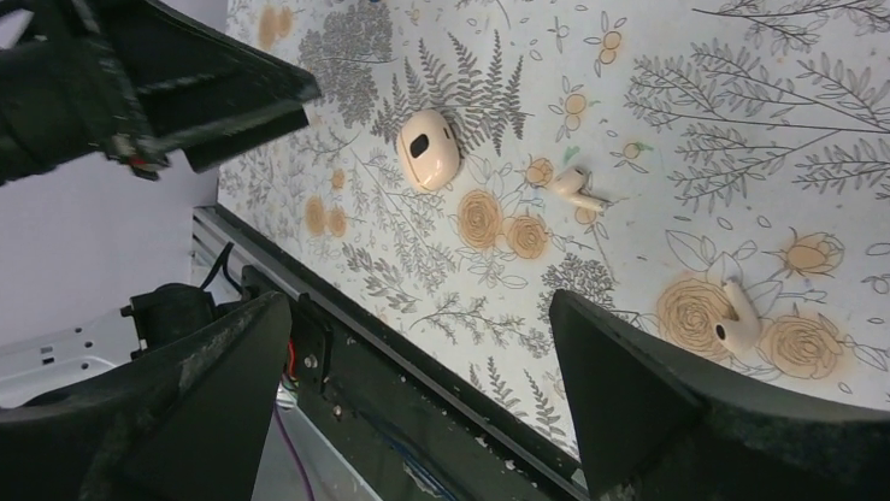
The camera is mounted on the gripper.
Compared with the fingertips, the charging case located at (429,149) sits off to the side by 5 mm to the right.
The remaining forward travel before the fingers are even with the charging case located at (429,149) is 187 mm.
